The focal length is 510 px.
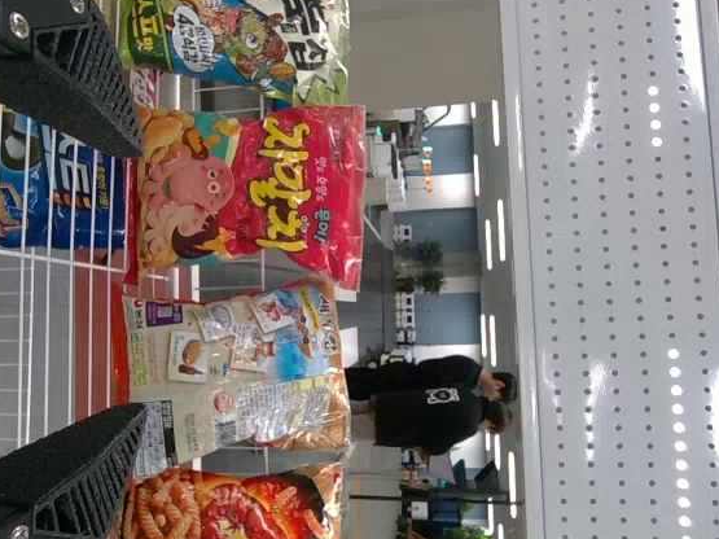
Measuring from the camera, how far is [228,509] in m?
0.42

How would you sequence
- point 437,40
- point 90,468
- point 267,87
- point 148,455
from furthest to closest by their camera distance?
point 437,40, point 267,87, point 148,455, point 90,468

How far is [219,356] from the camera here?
1.357ft

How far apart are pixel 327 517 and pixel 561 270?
0.31m

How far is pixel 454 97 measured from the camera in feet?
6.84

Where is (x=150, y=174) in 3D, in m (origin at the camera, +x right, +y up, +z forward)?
(-0.180, 0.082, 0.435)

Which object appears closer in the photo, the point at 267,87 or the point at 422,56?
the point at 267,87

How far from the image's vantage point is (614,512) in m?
0.44

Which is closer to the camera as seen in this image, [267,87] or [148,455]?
[148,455]

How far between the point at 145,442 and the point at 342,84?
39.3 centimetres

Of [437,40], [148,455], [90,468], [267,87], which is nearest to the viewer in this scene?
[90,468]

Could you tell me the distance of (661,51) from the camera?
0.47 m

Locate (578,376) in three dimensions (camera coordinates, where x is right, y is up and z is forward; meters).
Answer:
(0.192, -0.094, 0.450)

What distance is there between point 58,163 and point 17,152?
3.2 centimetres

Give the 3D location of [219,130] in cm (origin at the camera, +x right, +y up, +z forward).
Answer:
(-12.2, 12.1, 44.2)

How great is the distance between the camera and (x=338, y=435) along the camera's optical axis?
0.47 metres

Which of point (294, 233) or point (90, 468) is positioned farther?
point (294, 233)

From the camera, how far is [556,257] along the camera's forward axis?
46.3cm

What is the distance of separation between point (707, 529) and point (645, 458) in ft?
0.24

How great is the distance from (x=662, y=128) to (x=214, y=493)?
504 mm

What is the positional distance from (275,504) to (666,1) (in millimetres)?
570

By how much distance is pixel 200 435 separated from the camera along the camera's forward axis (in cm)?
40.6

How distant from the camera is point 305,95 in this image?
51.2 cm
